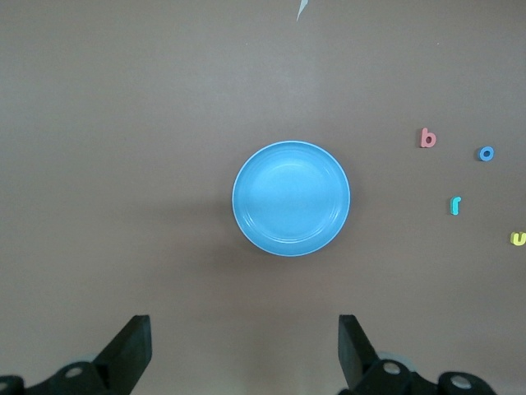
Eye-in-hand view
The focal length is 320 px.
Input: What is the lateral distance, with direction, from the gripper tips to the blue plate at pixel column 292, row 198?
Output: Right 5.5 cm
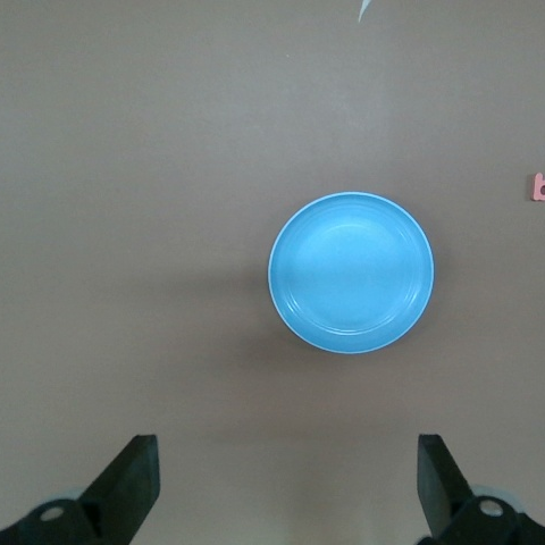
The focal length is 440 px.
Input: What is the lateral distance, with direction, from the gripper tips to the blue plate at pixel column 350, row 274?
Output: Right 5.1 cm
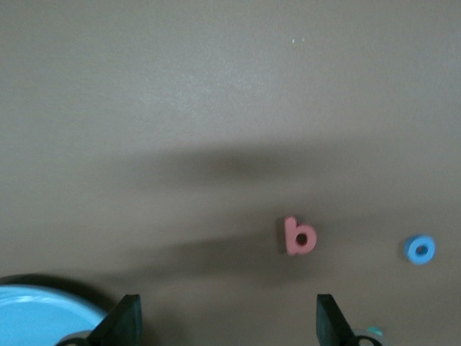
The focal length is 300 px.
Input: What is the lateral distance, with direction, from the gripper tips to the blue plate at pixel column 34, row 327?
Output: Left 16.7 cm
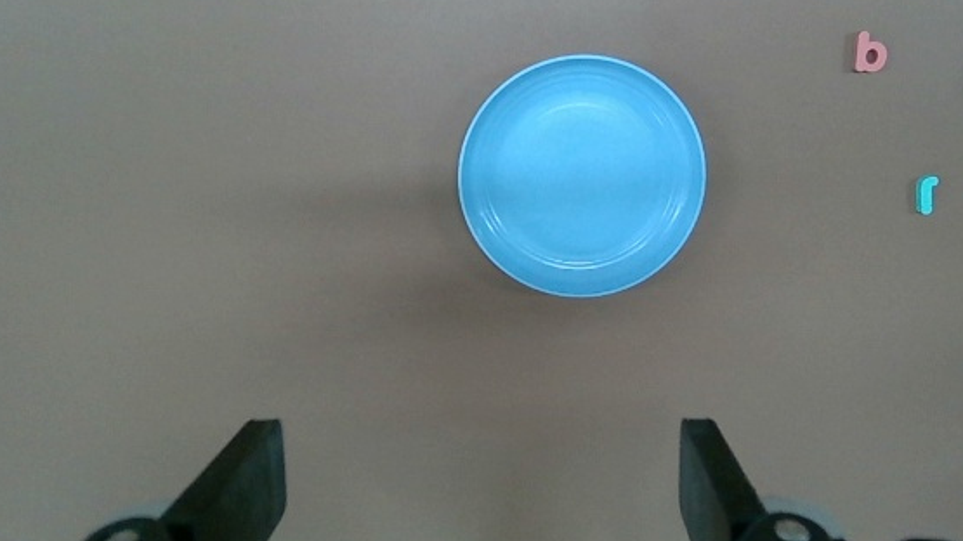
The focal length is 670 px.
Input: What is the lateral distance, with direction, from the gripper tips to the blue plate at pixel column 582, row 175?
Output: Right 5.6 cm
